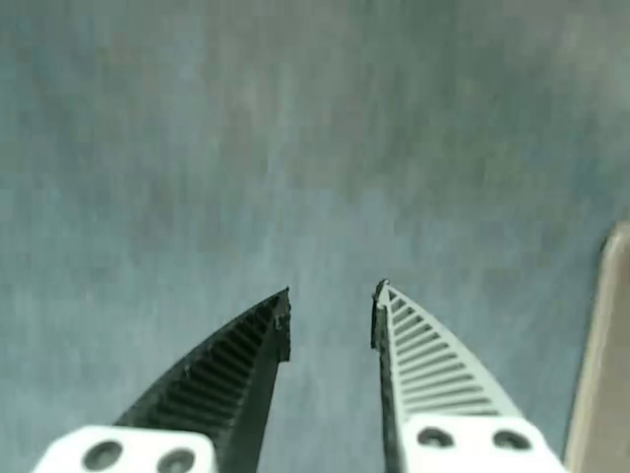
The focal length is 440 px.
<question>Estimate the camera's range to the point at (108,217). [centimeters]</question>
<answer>19.4</answer>
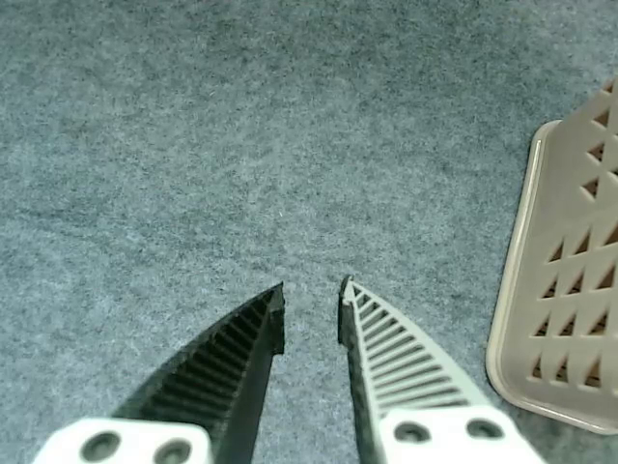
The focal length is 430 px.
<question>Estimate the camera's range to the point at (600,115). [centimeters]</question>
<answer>17.3</answer>
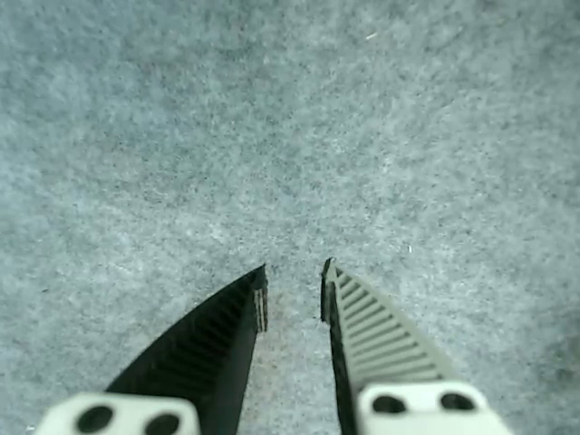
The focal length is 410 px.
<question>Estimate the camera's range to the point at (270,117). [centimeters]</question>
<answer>13.0</answer>
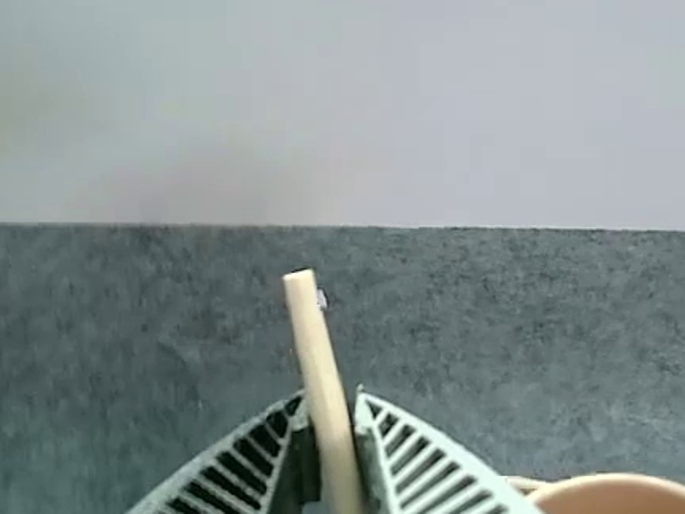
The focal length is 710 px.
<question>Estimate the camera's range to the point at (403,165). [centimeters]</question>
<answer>38.0</answer>
